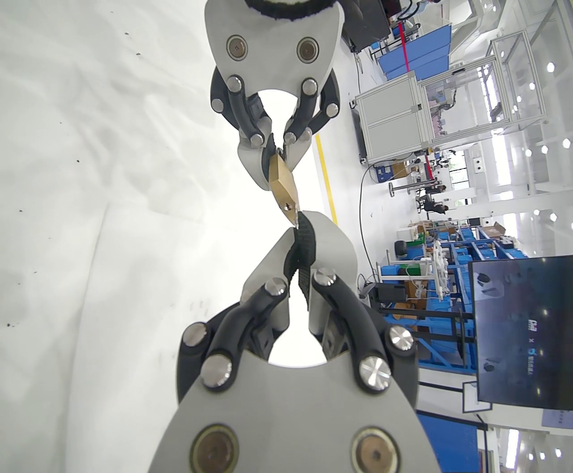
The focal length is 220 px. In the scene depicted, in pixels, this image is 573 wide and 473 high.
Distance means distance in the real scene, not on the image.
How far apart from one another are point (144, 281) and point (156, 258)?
0.079ft

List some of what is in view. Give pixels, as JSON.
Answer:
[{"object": "padlock", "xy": [280, 181]}, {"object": "key", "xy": [293, 216]}]

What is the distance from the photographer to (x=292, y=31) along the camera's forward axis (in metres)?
0.106

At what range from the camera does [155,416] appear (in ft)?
0.597

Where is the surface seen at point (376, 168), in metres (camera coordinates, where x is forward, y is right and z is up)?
(3.486, 1.451, 0.959)

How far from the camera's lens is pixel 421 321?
91.26 inches

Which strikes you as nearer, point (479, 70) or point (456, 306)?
point (479, 70)

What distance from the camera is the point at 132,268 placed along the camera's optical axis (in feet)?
0.623

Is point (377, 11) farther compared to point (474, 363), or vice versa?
point (377, 11)

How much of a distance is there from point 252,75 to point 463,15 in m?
8.801

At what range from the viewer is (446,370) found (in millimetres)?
2284

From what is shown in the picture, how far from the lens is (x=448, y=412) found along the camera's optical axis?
2.383 metres

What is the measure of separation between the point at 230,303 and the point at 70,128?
237 millimetres

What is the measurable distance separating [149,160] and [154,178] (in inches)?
0.77

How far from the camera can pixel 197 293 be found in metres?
0.235

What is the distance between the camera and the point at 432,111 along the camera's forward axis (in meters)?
2.605

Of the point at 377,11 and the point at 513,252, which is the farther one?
the point at 513,252

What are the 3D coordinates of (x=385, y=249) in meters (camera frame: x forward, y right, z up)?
(3.372, 1.537, -0.353)
